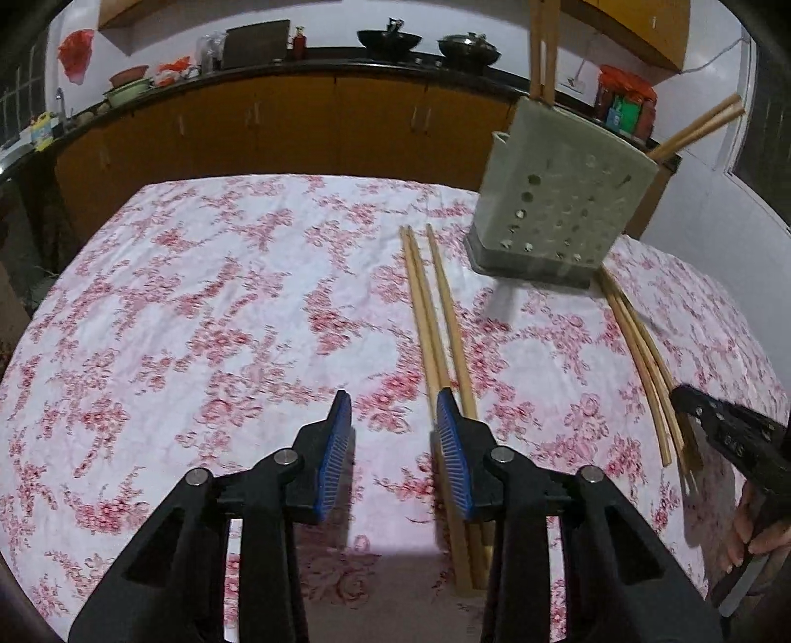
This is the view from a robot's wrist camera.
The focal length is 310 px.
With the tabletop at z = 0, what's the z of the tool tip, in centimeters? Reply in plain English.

I'd estimate 2.4 cm.

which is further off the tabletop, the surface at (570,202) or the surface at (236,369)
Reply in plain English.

The surface at (570,202) is higher.

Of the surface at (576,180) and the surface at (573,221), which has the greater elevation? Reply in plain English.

It's the surface at (576,180).

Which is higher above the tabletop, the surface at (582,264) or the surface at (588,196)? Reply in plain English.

It's the surface at (588,196).

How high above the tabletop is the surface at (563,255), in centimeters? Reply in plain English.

Its height is 3.1 cm.

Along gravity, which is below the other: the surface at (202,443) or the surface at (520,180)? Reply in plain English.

The surface at (202,443) is lower.

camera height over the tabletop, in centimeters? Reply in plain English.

It's 14.4 cm up.

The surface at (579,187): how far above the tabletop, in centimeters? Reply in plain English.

Its height is 9.4 cm.

